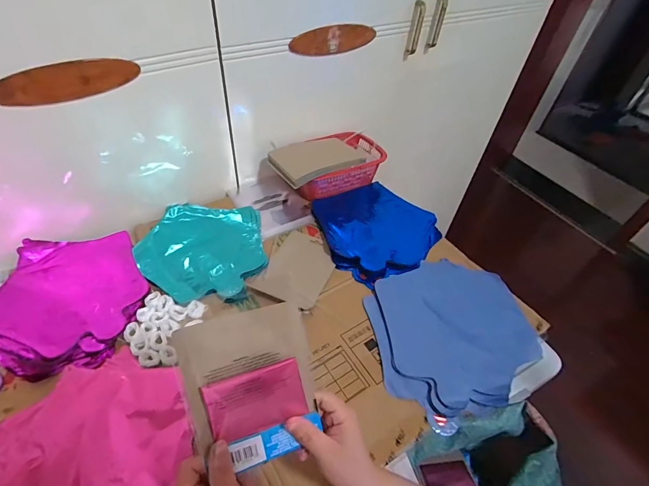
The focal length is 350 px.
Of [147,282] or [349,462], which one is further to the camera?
[147,282]

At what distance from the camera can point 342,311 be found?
583 mm

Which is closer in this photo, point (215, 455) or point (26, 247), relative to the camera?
point (215, 455)

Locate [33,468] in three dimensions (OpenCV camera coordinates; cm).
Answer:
(-33.8, 26.2, 39.8)

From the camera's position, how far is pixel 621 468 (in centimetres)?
127.0

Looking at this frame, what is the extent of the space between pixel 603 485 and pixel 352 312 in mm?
1387

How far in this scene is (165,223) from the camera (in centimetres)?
68.0

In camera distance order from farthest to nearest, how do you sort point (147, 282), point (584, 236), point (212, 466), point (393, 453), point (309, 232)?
point (584, 236), point (309, 232), point (147, 282), point (393, 453), point (212, 466)

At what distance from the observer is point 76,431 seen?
0.426 meters

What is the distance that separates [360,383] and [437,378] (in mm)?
165

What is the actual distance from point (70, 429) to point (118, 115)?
476 millimetres

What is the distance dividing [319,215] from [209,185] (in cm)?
24.9

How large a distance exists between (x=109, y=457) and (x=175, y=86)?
566 mm

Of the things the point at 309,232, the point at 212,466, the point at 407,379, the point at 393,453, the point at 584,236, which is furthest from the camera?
the point at 584,236

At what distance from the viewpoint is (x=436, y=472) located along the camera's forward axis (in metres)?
0.813

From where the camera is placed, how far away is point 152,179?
26.80 inches

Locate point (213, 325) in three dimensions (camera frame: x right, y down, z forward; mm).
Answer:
(-108, 80, 337)

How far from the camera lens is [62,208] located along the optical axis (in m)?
0.584

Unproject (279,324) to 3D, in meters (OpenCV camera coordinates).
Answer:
(-0.045, 0.081, 0.346)

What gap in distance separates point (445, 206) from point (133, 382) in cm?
130.0

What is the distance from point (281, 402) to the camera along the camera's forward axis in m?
0.338

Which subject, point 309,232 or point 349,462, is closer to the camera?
point 349,462

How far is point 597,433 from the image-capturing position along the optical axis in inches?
53.75
